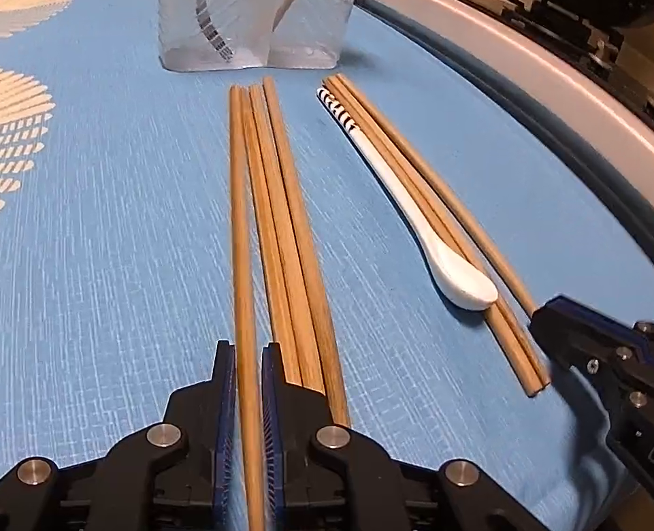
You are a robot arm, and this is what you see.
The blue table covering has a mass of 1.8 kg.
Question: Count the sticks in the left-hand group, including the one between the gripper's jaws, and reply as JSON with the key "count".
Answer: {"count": 4}

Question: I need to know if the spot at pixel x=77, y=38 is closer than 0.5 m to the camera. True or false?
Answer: true

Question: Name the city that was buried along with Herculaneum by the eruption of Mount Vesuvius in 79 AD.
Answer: Pompeii was buried along with Herculaneum by that eruption.

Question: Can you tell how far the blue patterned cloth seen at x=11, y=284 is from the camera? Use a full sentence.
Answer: The z-distance from the camera to the blue patterned cloth seen at x=11, y=284 is 0.119 m.

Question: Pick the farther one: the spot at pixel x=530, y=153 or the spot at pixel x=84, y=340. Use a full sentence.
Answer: Seen from the camera, of the spot at pixel x=530, y=153 and the spot at pixel x=84, y=340 the further one is the spot at pixel x=530, y=153.

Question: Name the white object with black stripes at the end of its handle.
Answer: a spoon

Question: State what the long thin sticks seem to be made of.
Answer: The sticks seem to be made of wood or bamboo.

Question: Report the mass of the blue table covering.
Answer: The blue table covering has a mass of 1.8 kg.

